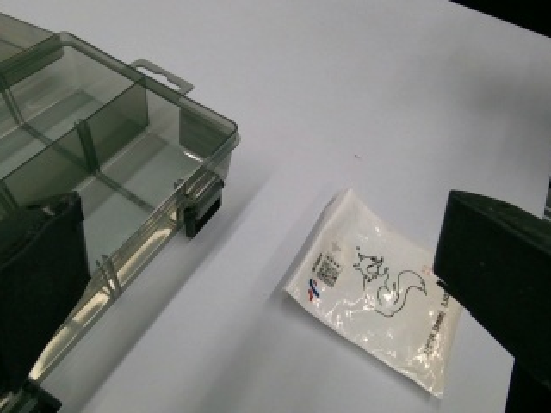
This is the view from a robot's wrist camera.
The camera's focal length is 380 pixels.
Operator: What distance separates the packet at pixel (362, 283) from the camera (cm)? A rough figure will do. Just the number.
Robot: 20
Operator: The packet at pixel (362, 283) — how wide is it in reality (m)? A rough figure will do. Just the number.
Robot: 0.08
